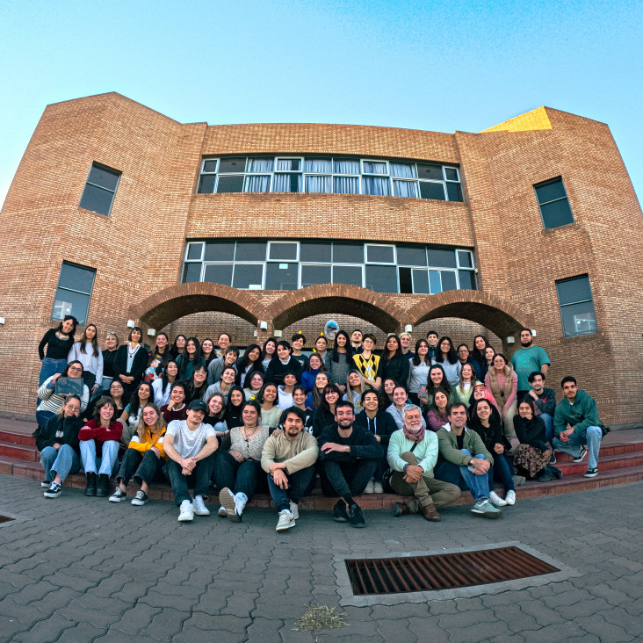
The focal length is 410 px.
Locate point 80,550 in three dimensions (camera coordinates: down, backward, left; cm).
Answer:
(177, -322, 187)

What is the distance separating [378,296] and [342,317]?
193 cm

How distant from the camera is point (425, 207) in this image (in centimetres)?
1348

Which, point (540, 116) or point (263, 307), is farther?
point (540, 116)

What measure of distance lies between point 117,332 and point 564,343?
12.6 m

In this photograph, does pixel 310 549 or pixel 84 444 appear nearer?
pixel 310 549

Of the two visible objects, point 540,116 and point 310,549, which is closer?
point 310,549

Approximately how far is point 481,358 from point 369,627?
5730mm

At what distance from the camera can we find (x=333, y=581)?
2.88 meters

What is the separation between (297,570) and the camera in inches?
121

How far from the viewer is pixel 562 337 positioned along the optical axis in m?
11.8

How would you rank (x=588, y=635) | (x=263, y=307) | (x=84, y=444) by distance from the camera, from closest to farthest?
1. (x=588, y=635)
2. (x=84, y=444)
3. (x=263, y=307)

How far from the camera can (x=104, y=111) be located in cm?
1312

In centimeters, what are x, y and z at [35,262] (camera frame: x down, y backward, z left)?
(-161, -1125, 775)

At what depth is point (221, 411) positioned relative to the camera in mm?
5449

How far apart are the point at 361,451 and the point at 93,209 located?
11.5 meters

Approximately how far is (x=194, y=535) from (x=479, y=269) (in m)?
11.6

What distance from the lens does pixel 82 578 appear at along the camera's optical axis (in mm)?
2723

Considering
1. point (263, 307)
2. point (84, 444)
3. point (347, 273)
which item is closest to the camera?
point (84, 444)

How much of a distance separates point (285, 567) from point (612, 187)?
1494 cm

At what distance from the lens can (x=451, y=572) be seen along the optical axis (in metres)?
3.05

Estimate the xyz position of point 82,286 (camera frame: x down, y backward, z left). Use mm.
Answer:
(-963, -11516, 6643)

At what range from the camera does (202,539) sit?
369cm
